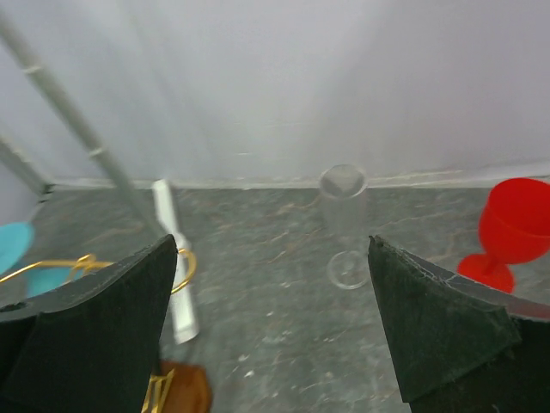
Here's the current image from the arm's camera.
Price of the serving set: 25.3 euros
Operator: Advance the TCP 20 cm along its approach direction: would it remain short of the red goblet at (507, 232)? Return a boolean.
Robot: false
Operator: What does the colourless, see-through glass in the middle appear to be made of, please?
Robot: It seems to be made of clear glass or transparent plastic.
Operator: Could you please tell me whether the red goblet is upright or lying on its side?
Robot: Upright, tilted in view
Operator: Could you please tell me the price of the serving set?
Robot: 25.3 euros
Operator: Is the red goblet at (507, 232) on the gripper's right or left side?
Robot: right
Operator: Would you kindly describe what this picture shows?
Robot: Two dark gripper fingers reach over a mottled grey surface with drinkware, a white bar-shaped object, a gold-coloured wire item and light blue items, in front of a pale backdrop.
